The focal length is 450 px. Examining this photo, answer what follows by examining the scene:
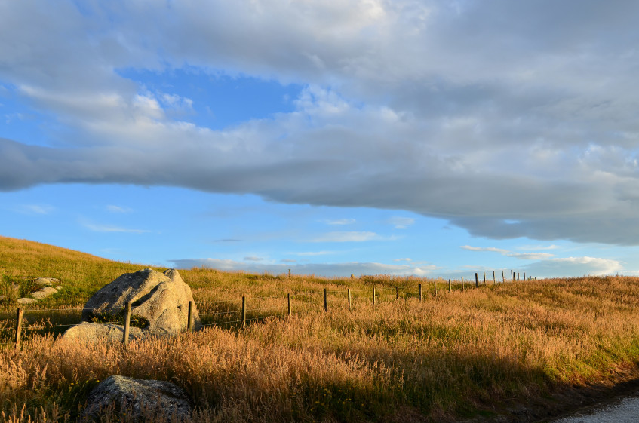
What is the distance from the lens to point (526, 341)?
14.2 meters

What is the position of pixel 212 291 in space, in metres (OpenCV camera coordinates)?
(-6.31, 4.76, 27.09)

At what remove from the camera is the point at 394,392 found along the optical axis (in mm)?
8949

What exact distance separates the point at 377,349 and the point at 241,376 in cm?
418

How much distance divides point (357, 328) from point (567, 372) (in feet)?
21.5

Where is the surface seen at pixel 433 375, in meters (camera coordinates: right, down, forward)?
(2.57, 3.69, 10.04)

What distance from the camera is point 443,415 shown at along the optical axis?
29.2ft

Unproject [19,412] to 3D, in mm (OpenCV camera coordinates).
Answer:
(-4990, 3370, 7811)

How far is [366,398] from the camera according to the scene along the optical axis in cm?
840

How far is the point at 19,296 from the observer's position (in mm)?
24789

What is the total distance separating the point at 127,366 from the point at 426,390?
20.4 ft

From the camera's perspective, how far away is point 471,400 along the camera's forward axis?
9.86m

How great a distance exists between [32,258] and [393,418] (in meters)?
35.2

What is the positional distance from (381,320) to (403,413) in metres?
8.24

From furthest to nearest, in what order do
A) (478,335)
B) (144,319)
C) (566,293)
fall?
(566,293) → (144,319) → (478,335)

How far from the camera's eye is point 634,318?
21.8 metres

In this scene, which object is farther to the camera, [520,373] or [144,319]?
[144,319]

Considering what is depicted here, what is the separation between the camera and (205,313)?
21.0 metres

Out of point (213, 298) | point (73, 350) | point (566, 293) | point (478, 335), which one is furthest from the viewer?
point (566, 293)

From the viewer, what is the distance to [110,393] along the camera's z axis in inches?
293

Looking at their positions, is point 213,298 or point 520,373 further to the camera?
point 213,298

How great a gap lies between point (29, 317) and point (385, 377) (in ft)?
58.2

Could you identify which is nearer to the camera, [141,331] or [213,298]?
[141,331]
